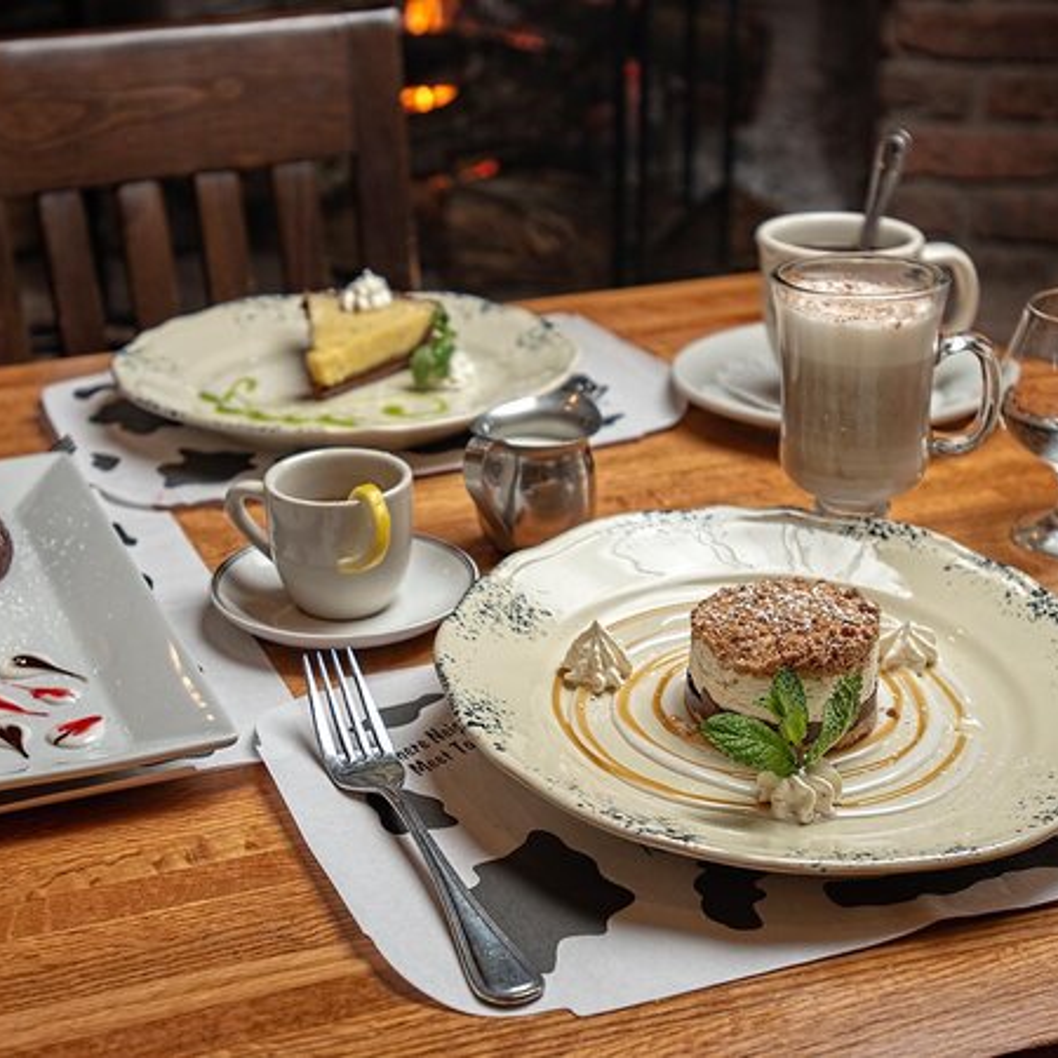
Which one's nearer, the white rectangular plate near x=17, y=617 or the white saucer near x=758, y=384?
[a] the white saucer
[b] the white rectangular plate
b
Report the longest visible dimension of the white saucer near x=758, y=384.
[a] 28 cm
[b] 17 cm
[c] 46 cm
[d] 10 cm
b
